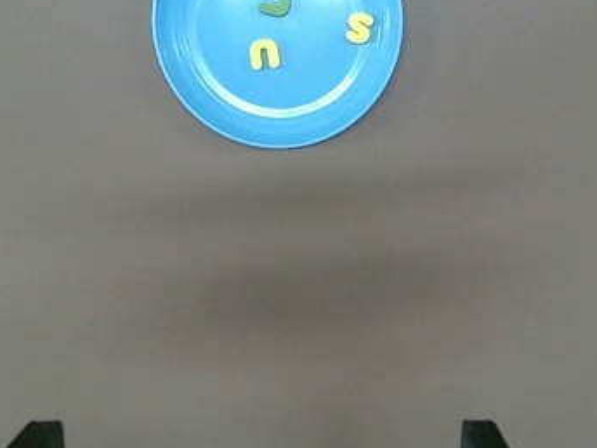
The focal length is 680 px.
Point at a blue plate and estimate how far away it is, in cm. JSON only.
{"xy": [276, 16], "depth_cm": 54.5}
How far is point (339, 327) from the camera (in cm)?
61.1
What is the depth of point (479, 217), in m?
0.59
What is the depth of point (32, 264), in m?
0.60
